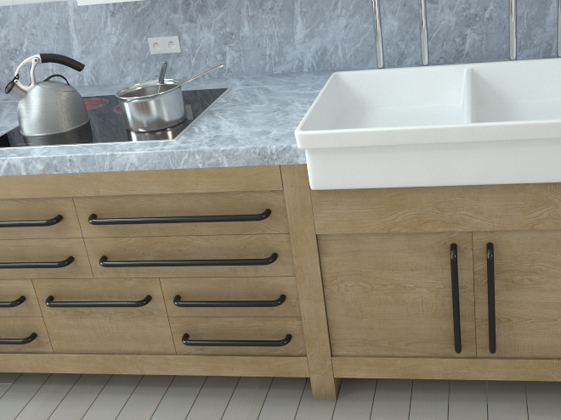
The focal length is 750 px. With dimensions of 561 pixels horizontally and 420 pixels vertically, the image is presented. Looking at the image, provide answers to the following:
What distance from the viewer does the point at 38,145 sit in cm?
262

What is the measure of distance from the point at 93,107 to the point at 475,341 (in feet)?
5.61

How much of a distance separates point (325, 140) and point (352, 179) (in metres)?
0.15

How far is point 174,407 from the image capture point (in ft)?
9.08

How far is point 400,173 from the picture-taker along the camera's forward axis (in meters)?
2.23

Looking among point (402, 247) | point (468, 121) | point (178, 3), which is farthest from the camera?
point (178, 3)

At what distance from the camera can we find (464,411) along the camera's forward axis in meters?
2.51

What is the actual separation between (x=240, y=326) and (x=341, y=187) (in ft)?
2.19

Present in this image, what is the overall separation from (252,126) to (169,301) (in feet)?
2.23

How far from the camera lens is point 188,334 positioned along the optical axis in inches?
106

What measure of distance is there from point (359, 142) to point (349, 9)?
1014mm

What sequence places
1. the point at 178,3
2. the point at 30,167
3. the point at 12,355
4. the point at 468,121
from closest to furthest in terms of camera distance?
the point at 468,121 → the point at 30,167 → the point at 12,355 → the point at 178,3

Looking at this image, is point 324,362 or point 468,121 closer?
point 468,121

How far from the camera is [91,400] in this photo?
9.45 ft

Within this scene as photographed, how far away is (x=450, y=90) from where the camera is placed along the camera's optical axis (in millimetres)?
2743

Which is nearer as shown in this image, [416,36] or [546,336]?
[546,336]

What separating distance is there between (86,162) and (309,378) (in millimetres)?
1120

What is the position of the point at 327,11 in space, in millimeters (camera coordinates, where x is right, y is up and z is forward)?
(191, 802, 3025)

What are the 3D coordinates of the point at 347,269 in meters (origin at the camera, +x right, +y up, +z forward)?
(0.22, -0.19, 2.45)

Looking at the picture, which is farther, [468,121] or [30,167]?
[30,167]

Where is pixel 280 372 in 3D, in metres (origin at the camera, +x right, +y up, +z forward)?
(0.00, -0.58, 2.67)

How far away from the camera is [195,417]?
106 inches

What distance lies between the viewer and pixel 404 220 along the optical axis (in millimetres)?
2314
